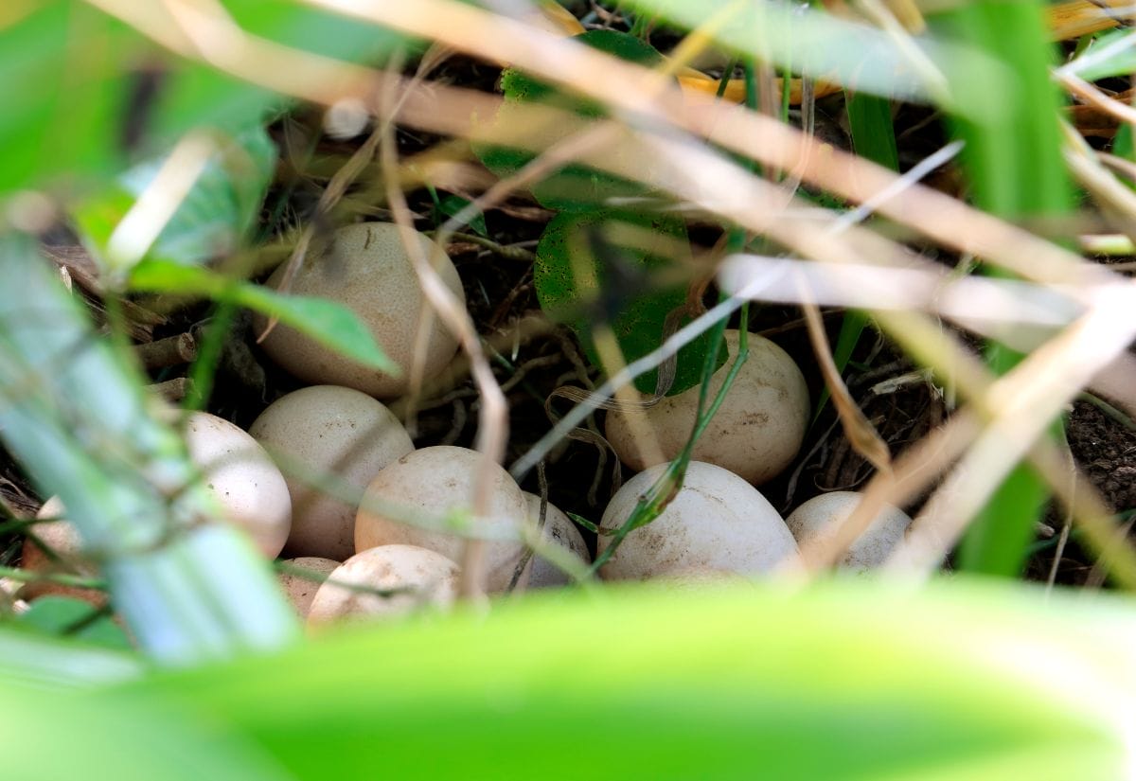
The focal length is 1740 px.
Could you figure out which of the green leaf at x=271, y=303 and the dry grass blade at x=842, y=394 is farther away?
The dry grass blade is further.

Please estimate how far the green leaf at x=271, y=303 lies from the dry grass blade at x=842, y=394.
approx 13.4 centimeters

